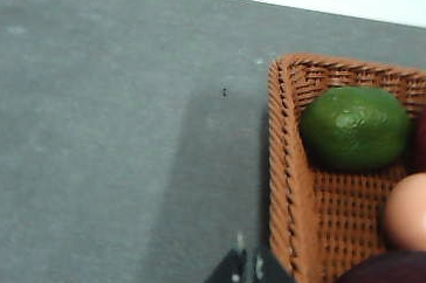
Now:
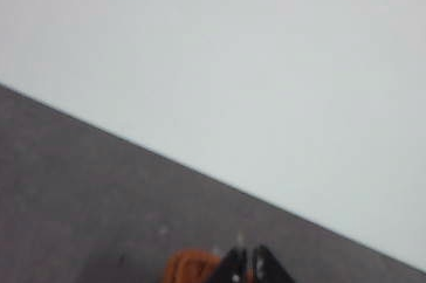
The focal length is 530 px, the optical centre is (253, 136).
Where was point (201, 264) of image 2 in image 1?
[307, 65]
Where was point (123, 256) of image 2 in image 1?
[225, 88]
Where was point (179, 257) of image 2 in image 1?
[281, 59]
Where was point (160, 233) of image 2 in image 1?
[257, 63]
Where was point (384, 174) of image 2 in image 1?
out of view
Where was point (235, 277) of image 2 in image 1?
on the gripper
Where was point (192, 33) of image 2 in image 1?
out of view
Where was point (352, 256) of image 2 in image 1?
out of view
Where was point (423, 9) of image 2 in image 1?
out of view
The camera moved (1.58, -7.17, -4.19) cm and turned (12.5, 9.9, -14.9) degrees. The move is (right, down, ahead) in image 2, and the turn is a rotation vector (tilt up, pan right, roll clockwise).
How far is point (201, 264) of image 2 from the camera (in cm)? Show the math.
In image 1: (307, 65)
Lens distortion: small
Without the rotation = (307, 65) rotated by (-12.5, -9.9, 14.9) degrees = (217, 184)
Parallax in y = 184 - 264 = -80 px
Pixels from centre = 184 - 136 = 48 px
Depth = (focal length × move down - pixels from centre × move ahead) / parallax = (530 × (-7.17) - 48 × (-4.19)) / (-80) = (-3800.1 - (-201.12)) / (-80) = -3598.98 / (-80) = 45.0 cm
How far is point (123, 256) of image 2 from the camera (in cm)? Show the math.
In image 1: (225, 88)
Lens distortion: small
Without the rotation = (225, 88) rotated by (-12.5, -9.9, 14.9) degrees = (130, 185)
Parallax in y = 185 - 256 = -71 px
Pixels from centre = 185 - 136 = 49 px
Depth = (focal length × move down - pixels from centre × move ahead) / parallax = (530 × (-7.17) - 49 × (-4.19)) / (-71) = (-3800.1 - (-205.31)) / (-71) = -3594.79 / (-71) = 50.6 cm
